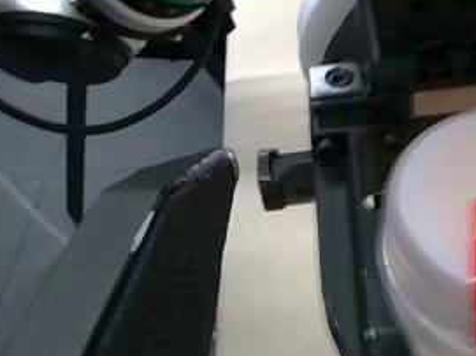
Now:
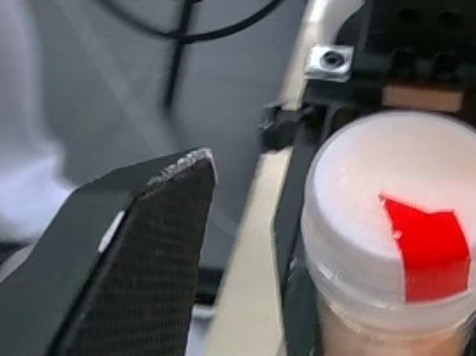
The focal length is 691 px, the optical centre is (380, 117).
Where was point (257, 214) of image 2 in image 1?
[229, 294]
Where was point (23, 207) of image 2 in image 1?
out of view
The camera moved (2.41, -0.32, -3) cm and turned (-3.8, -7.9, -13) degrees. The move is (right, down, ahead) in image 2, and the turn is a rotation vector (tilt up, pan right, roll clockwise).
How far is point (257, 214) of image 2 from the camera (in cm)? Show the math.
Match in image 1: (229, 294)
Lens distortion: small
With the camera's turn undone = (229, 294) rotated by (3.8, 7.9, 13) degrees = (298, 216)
Shift in x = 298 − 257 = 41 px
Pixels from centre = 298 − 380 = -82 px
Depth = (focal length × move right − pixels from centre × move ahead) / shift = (691 × 2.41 − (-82) × (-3)) / 41 = (1665.31 − 246) / 41 = 1419.31 / 41 = 34.6 cm
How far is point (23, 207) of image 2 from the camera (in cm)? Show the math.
Match in image 1: out of view, so can't triangulate
Depth by eye ≈ 104.7 cm
